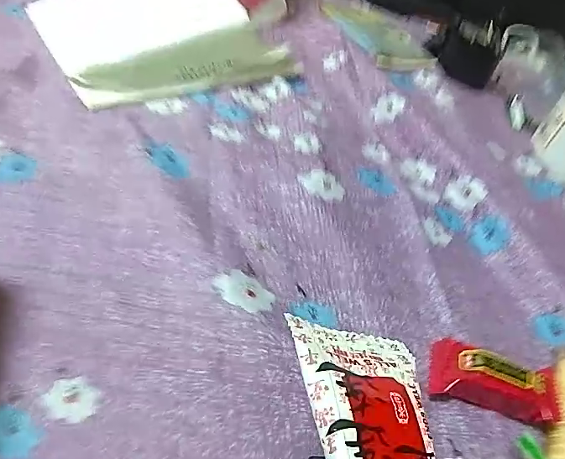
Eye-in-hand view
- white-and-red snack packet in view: Y
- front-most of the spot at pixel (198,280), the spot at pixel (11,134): spot at pixel (198,280)
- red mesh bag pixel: Not found
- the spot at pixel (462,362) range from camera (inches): 8.2
